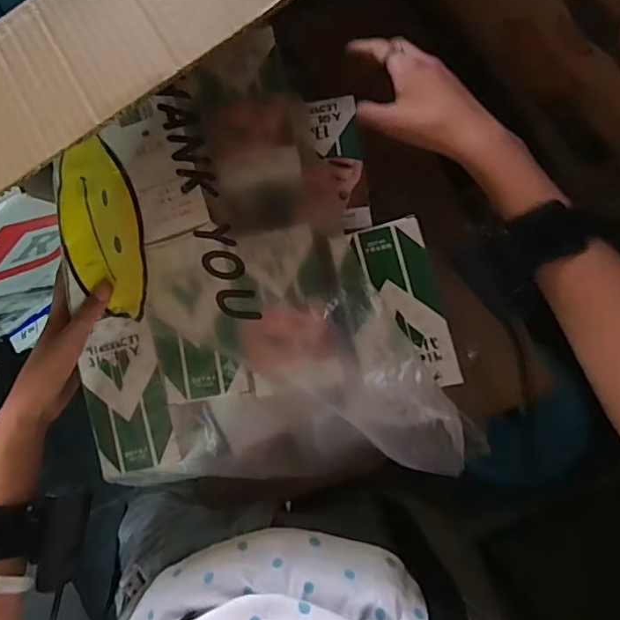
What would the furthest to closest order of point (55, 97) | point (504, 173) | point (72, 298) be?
point (72, 298)
point (504, 173)
point (55, 97)

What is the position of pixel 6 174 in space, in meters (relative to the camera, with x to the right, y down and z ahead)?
(-0.196, -0.086, 0.307)

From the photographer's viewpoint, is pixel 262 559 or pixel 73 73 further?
pixel 262 559

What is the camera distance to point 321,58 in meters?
0.57

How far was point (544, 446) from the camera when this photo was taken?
132.2 cm

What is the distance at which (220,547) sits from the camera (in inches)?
17.20

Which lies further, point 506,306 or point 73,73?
point 506,306

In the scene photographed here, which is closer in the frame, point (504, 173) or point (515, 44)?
point (504, 173)

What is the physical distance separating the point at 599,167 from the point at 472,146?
0.12 meters

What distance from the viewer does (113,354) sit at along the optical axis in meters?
0.43

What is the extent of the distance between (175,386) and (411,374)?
186 millimetres

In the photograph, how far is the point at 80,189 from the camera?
1.370 feet

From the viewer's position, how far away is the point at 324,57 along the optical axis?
569mm

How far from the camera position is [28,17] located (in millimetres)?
312

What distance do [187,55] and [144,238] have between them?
0.13 m

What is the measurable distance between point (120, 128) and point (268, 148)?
12.1 cm

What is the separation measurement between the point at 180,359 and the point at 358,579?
201mm

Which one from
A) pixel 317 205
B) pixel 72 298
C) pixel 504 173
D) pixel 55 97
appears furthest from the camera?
pixel 317 205

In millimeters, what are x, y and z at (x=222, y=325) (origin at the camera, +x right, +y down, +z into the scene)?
(-74, 11, 430)

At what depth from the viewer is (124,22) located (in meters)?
0.31

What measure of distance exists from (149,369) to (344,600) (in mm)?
215

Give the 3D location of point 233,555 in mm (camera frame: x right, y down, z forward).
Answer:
(-62, 184, 428)

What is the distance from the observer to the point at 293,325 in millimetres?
429
